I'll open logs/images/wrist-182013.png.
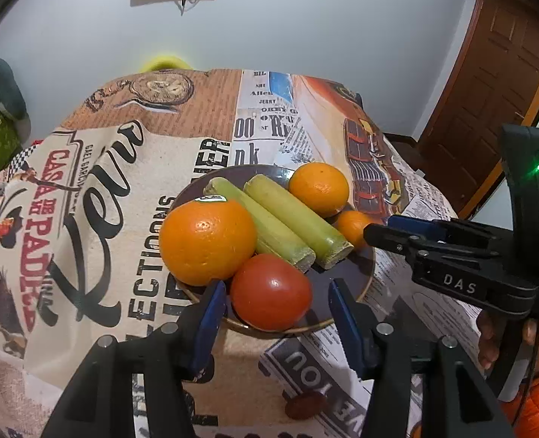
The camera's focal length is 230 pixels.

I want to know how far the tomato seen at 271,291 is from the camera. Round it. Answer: The depth is 0.12 metres.
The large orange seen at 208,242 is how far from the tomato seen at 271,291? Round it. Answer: Looks like 0.04 metres.
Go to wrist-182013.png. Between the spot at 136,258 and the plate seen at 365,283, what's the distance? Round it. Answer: Estimated: 0.20 metres.
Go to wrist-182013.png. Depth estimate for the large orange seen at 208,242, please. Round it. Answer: 0.13 metres.
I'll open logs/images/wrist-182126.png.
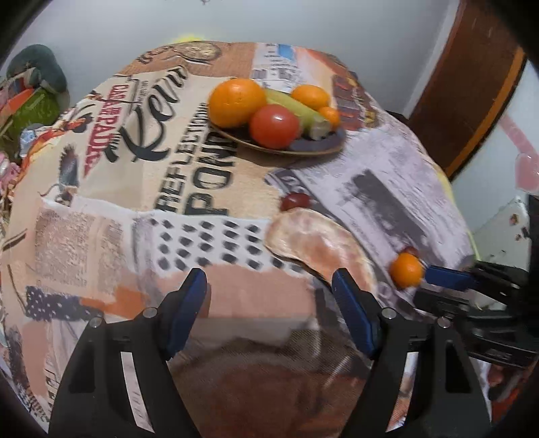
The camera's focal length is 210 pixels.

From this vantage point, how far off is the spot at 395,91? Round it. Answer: Roughly 1.47 metres from the viewpoint.
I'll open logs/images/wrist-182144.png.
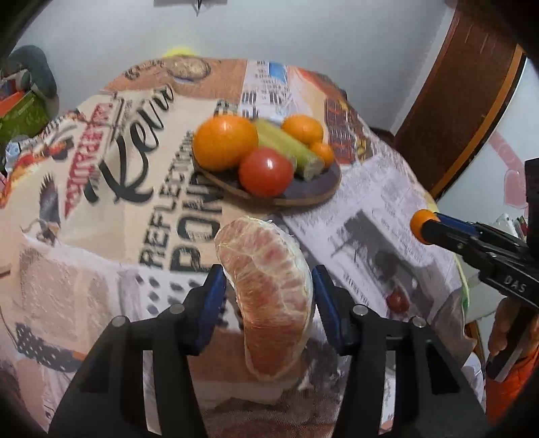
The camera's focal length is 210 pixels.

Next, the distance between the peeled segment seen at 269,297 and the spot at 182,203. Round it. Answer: Approximately 0.14 metres.
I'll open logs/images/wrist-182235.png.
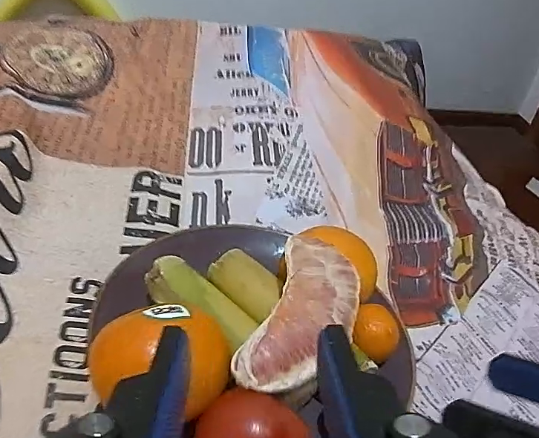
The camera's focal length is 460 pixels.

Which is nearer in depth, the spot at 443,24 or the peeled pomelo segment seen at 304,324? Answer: Should be the peeled pomelo segment seen at 304,324.
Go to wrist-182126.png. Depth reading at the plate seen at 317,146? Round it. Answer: 0.24 metres, roughly.
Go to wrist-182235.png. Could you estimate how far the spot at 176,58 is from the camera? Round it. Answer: Maybe 0.50 metres.
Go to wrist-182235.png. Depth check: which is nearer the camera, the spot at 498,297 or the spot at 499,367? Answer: That's the spot at 499,367.
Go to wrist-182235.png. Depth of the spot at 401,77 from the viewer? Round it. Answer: It's roughly 0.58 metres from the lens.
